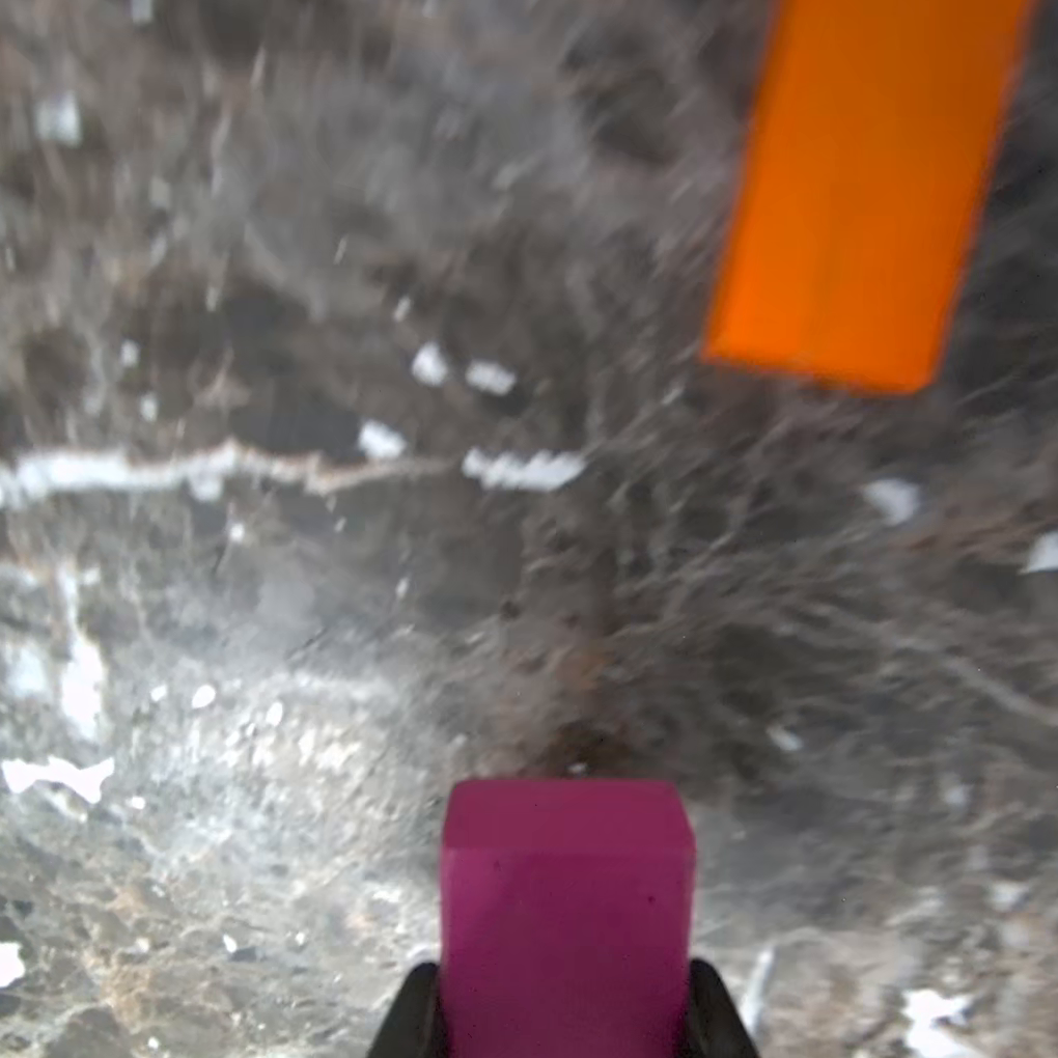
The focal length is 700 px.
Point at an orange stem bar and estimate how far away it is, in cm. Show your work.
Location: (873, 166)
Endpoints: (750, 128), (990, 180)
Size in pixels = sqrt((990 - 750)^2 + (180 - 128)^2) = 246 px
Actual size: about 3.1 cm
Distance = focal length * actual size / size in pixels = 700 * 3.1 / 246 = 8.8 cm
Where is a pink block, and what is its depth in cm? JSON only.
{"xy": [565, 897], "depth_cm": 7.8}
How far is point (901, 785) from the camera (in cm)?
12.0
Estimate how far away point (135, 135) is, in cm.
9.9
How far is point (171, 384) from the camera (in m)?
0.11
